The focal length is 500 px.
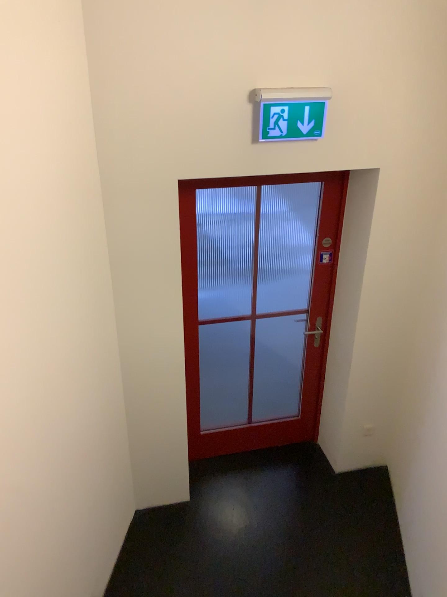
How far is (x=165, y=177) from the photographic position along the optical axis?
90.6 inches

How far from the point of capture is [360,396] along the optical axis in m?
3.19

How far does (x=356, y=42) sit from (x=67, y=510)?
241 cm

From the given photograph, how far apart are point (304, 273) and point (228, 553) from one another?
2148 millimetres

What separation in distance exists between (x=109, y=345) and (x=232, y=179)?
1.03 metres

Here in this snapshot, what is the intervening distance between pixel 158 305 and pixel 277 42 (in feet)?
4.45

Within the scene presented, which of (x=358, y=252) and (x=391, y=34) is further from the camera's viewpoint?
(x=358, y=252)

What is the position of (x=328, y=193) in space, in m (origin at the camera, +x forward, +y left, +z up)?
(2.91, -0.62, 0.58)

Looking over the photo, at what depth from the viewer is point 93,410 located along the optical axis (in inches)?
92.0

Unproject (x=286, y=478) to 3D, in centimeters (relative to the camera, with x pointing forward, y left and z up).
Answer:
(343, -44, -129)

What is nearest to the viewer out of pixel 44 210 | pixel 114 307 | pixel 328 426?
pixel 44 210

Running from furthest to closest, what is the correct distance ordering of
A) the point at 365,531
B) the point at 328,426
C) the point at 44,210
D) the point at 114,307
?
1. the point at 328,426
2. the point at 365,531
3. the point at 114,307
4. the point at 44,210

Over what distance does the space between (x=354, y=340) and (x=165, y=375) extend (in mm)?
1145

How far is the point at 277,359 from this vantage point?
435 cm

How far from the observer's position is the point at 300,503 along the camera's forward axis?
323 cm

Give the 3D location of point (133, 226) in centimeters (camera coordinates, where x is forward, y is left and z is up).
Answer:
(236, 43, 31)

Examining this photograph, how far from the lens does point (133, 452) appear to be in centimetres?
294

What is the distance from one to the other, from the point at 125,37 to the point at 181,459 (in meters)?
2.34

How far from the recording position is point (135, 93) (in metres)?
2.11

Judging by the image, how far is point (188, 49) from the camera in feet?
6.83

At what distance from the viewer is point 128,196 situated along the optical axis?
229 cm

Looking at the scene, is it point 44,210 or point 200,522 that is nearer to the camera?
point 44,210

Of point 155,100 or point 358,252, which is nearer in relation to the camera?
point 155,100
